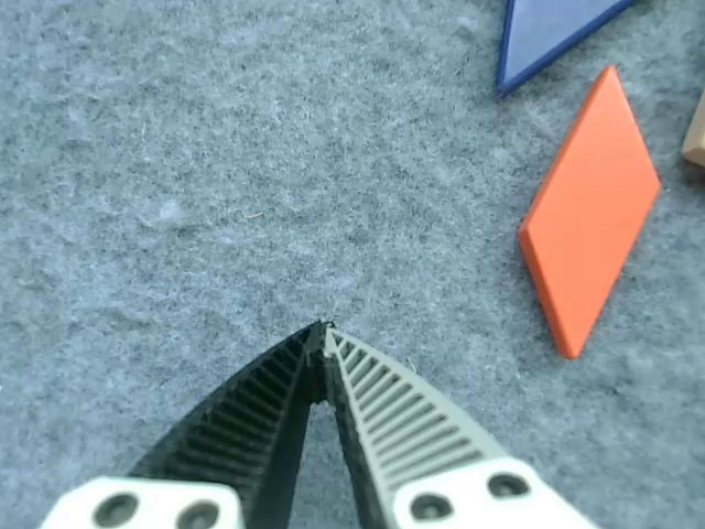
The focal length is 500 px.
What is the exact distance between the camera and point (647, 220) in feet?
0.432

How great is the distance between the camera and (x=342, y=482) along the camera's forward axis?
130 millimetres

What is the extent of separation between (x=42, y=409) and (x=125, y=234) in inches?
2.07

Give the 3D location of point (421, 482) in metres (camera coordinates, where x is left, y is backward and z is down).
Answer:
(-0.010, -0.073, 0.032)

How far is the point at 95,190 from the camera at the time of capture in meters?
0.141

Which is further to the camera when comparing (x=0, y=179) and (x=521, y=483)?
(x=0, y=179)

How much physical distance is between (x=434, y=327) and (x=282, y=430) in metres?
0.054

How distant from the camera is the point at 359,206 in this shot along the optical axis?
0.448ft

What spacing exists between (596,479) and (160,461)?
0.348ft

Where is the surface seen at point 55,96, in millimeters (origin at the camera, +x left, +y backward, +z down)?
(86, -144, -49)

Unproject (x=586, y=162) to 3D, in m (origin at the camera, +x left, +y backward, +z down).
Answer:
(-0.059, -0.125, -0.026)

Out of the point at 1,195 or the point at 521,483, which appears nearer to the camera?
the point at 521,483

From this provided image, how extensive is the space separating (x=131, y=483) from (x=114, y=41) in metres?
0.125

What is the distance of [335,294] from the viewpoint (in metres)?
0.135

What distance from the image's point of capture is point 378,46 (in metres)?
0.140

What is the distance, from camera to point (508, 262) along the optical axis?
0.436 ft

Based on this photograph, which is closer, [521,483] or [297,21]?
[521,483]

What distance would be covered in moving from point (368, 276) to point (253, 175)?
0.043 metres

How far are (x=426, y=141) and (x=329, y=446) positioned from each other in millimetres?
86

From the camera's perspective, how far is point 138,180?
14.1cm

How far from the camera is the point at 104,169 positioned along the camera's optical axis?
14.1 cm
